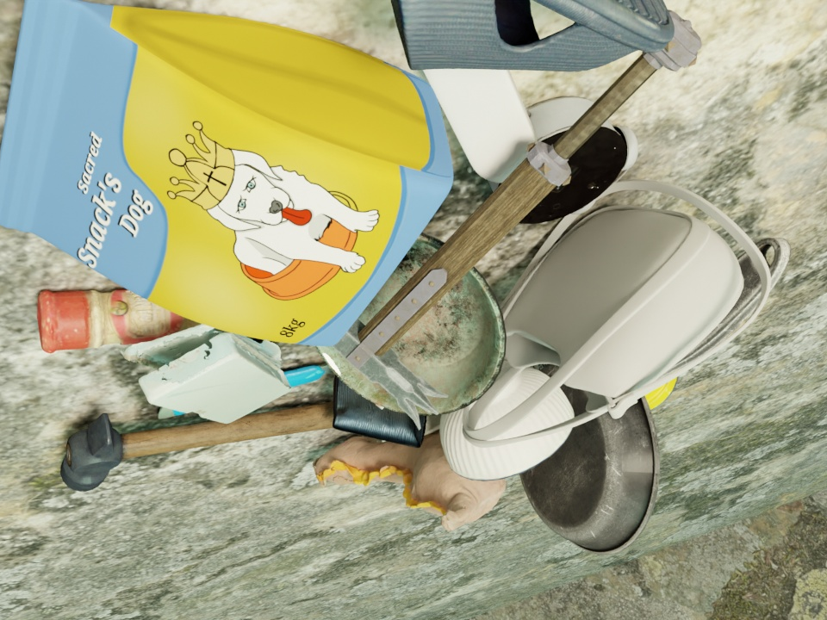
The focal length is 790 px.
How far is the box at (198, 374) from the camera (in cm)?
58.9
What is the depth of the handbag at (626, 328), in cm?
57.5
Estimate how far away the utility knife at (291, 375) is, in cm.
71.1
